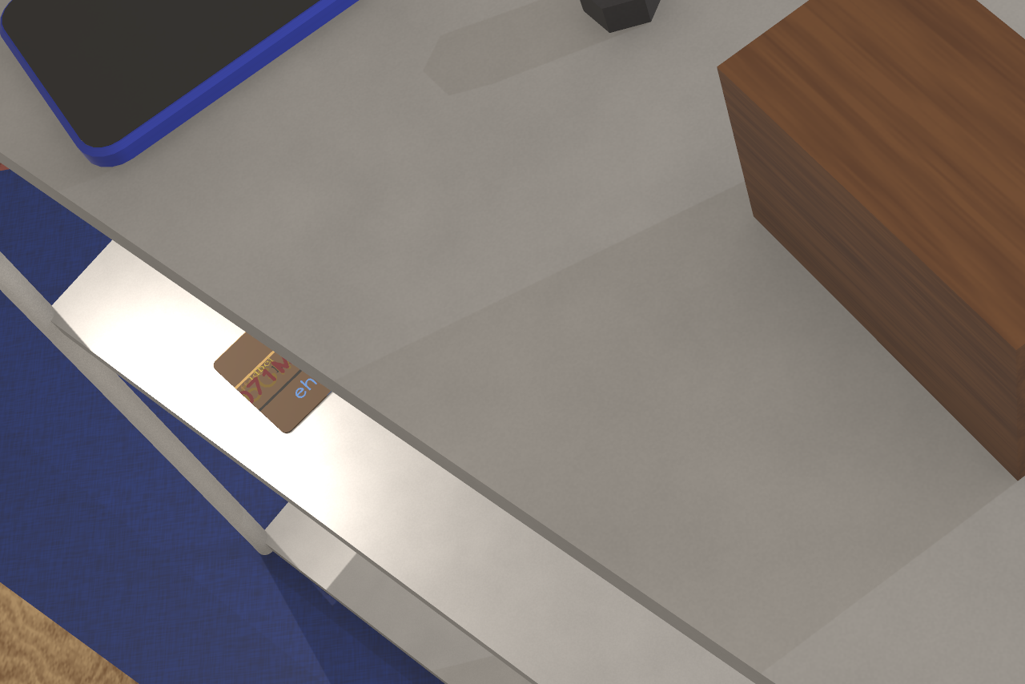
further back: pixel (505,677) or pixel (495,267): pixel (505,677)
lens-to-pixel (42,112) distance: 19.5 in
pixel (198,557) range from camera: 41.4 in
